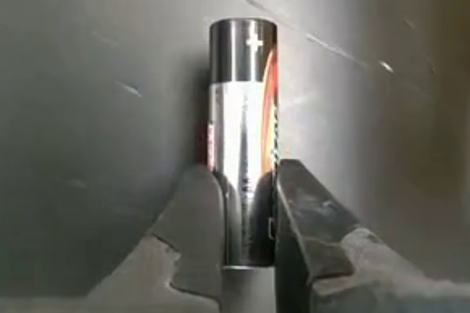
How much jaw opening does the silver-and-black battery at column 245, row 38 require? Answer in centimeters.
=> About 1.4 centimeters.
